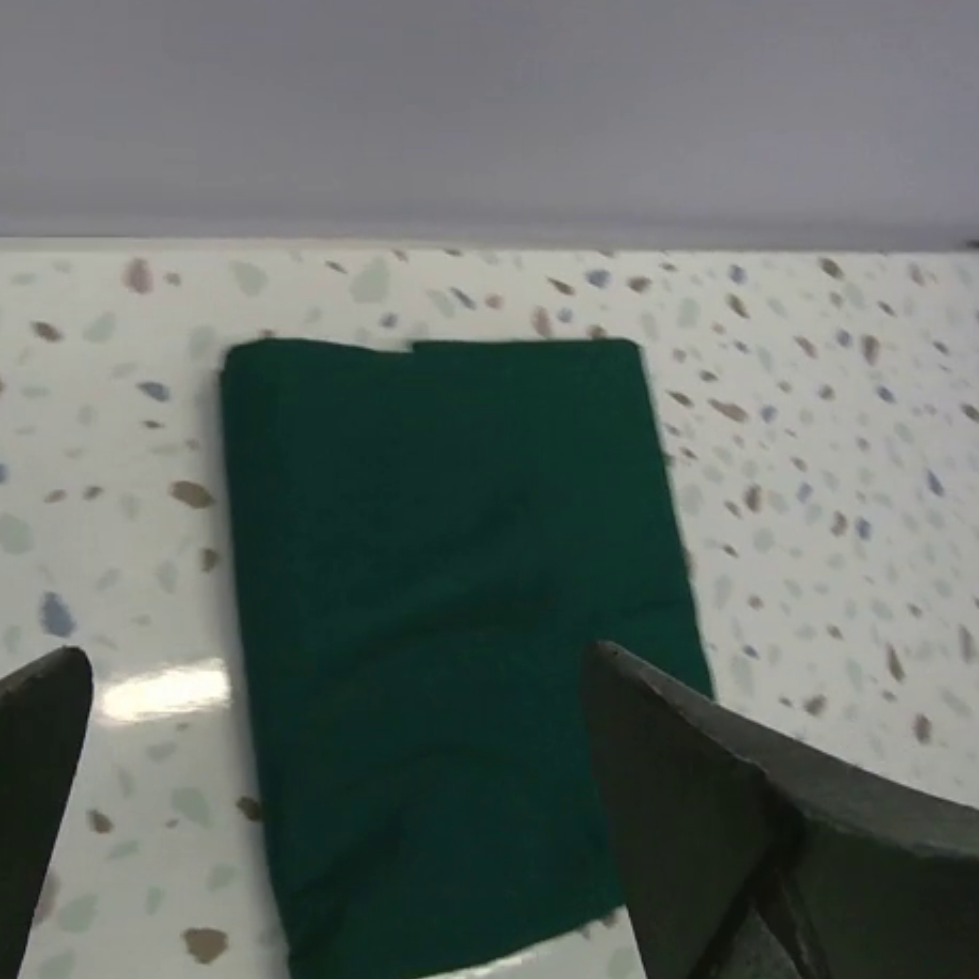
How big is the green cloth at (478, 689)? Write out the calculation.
Real span ≈ 32.3 cm
Endpoints: (438, 344), (510, 953)
Apparent span = sqrt((510 - 438)^2 + (953 - 344)^2) = 613 px
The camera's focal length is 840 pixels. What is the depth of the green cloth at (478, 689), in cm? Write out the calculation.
Depth = focal length * real span / apparent span = 840 * 32.3 / 613 = 44.3 cm
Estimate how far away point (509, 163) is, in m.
0.472
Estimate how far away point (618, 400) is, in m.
0.517
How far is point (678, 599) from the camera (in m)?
0.491
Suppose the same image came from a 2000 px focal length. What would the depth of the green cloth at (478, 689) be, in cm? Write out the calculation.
Depth = focal length * real span / apparent span = 2000 * 32.3 / 613 = 105.4 cm
